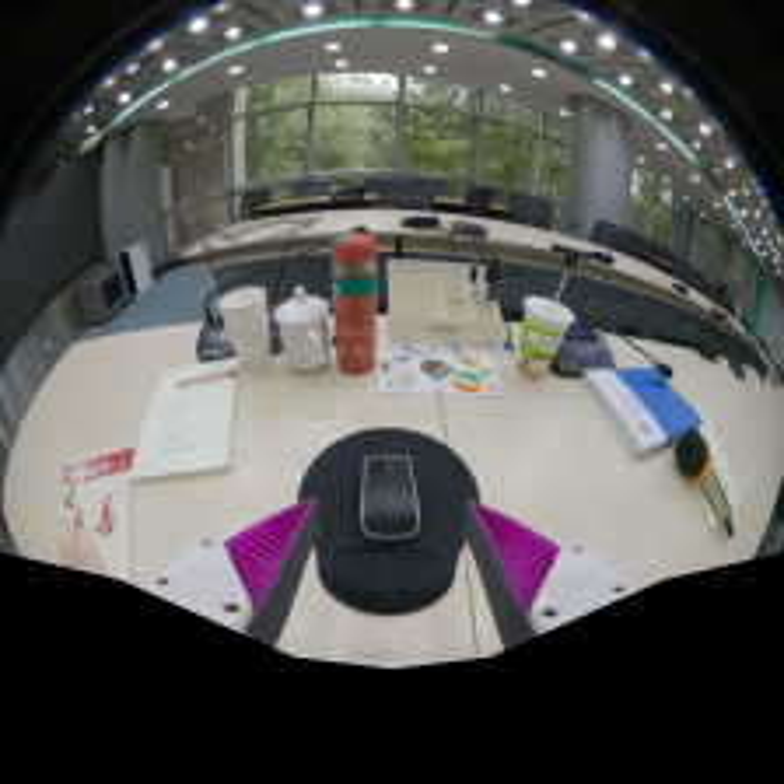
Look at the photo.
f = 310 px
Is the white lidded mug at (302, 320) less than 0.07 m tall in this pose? no
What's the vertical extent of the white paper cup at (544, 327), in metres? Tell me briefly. It's 0.13 m tall.
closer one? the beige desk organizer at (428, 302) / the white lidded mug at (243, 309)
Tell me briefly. The white lidded mug is nearer.
